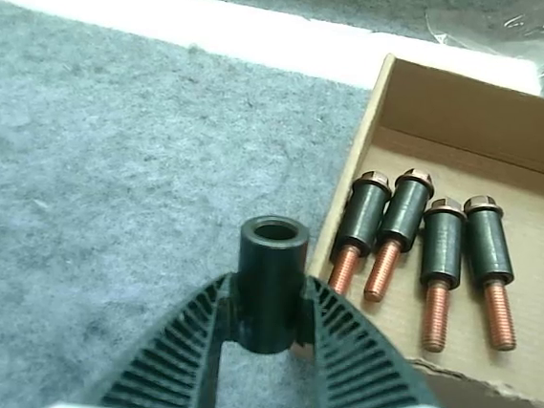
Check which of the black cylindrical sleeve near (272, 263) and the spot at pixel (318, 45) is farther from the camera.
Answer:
the spot at pixel (318, 45)
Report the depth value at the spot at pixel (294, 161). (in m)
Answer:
approximately 0.247 m
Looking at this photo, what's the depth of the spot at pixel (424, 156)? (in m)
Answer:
approximately 0.253 m
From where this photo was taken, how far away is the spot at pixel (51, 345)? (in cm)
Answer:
approximately 18.2 cm
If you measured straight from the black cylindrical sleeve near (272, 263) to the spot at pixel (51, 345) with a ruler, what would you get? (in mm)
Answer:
approximately 122 mm
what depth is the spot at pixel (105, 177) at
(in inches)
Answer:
approximately 9.2 in
